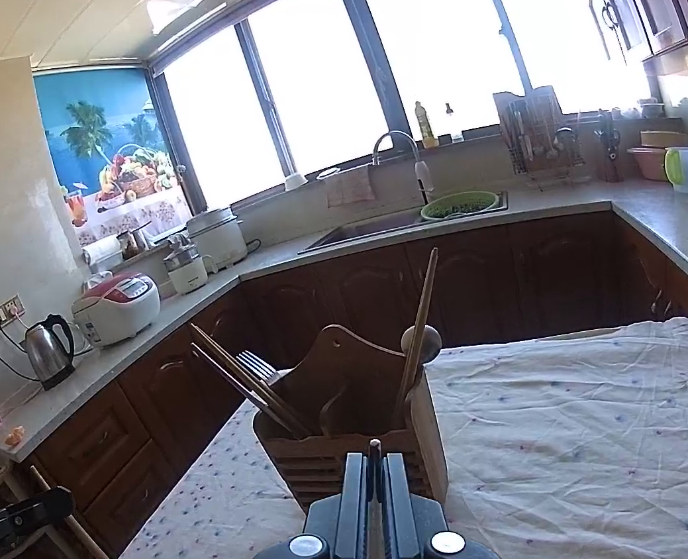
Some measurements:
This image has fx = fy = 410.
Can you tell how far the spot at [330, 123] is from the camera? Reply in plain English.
Around 2.09 meters.
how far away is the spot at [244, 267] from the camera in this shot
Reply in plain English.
1.83 meters, roughly.
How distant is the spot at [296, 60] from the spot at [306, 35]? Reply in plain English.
Estimated: 0.16 meters.
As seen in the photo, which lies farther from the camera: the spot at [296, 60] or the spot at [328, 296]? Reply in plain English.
It would be the spot at [296, 60].
